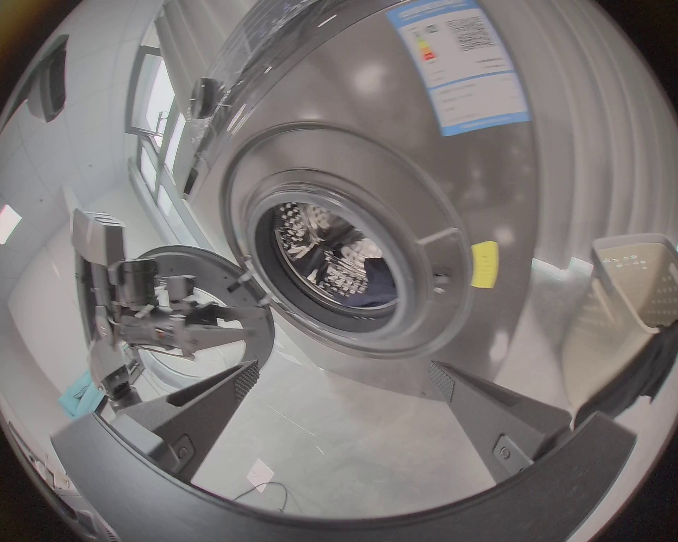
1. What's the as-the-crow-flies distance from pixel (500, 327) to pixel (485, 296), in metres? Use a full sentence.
Taking depth into account, pixel (500, 327) and pixel (485, 296) are 0.062 m apart.
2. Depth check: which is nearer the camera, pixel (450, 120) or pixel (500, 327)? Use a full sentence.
Of pixel (450, 120) and pixel (500, 327), the camera is closer to pixel (450, 120).
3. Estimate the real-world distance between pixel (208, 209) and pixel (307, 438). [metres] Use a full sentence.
The segment joining pixel (208, 209) and pixel (307, 438) has a length of 0.722 m.
